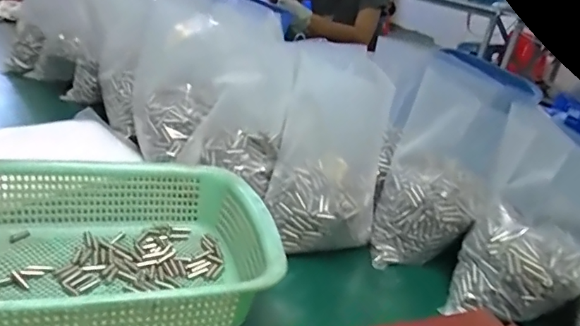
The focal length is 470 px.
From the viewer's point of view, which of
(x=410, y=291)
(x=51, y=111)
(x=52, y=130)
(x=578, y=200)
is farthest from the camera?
(x=51, y=111)

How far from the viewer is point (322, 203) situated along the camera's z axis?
0.500 meters

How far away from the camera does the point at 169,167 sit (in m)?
0.521

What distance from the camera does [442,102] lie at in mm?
510

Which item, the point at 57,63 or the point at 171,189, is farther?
the point at 57,63

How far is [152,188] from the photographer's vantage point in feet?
1.701

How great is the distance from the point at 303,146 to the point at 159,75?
0.826 ft

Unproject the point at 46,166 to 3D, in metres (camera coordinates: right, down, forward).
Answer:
(-0.247, 0.003, 0.472)

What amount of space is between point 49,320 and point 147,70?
43.1 centimetres

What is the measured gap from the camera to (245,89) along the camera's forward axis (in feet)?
1.801

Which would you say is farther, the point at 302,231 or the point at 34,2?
the point at 34,2

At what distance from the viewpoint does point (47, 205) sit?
1.588 feet

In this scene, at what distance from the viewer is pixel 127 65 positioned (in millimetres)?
705

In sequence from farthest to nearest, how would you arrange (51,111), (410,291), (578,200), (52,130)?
1. (51,111)
2. (52,130)
3. (410,291)
4. (578,200)

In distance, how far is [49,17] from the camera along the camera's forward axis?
2.875 feet

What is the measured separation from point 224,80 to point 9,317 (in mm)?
333

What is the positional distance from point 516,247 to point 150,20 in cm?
56.0

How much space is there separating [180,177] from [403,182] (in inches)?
10.20

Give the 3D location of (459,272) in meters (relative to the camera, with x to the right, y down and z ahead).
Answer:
(0.184, 0.118, 0.505)

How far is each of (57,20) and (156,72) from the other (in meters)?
0.338

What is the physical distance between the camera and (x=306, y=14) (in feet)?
4.954

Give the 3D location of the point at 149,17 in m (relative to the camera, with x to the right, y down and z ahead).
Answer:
(-0.204, -0.210, 0.675)

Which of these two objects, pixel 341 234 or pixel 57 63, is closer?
pixel 341 234
